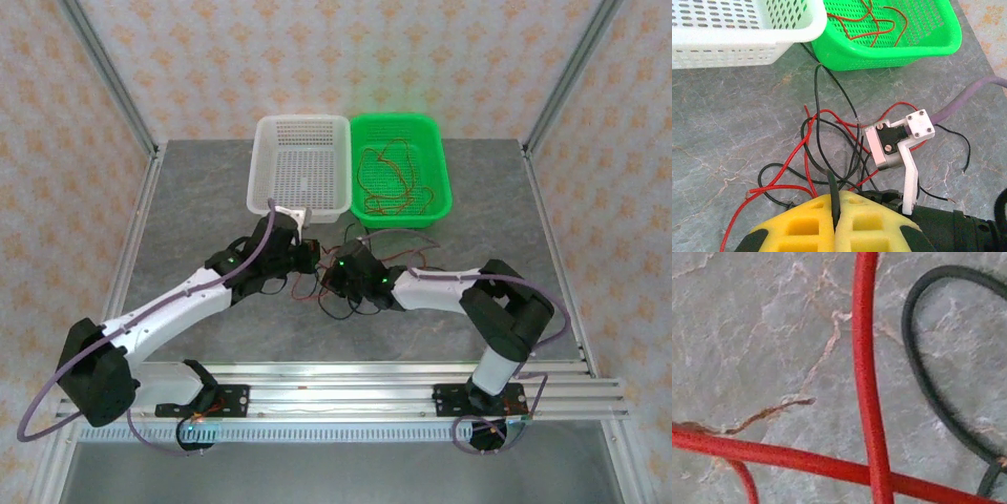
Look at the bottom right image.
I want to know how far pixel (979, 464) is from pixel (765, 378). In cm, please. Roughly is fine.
In the real scene, pixel (979, 464) and pixel (765, 378) are separated by 11 centimetres, point to point.
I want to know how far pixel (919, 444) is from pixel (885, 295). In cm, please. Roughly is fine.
In the real scene, pixel (919, 444) and pixel (885, 295) are separated by 5 centimetres, point to point.
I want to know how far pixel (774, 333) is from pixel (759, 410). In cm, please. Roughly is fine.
In the real scene, pixel (774, 333) and pixel (759, 410) are separated by 4 centimetres, point to point.
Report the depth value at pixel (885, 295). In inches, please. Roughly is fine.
The camera is separated from pixel (885, 295) by 6 inches.
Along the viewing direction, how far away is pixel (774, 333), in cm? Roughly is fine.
The distance between the lens and pixel (774, 333) is 20 centimetres.
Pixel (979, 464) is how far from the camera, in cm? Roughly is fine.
The distance from the camera to pixel (979, 464) is 13 centimetres.
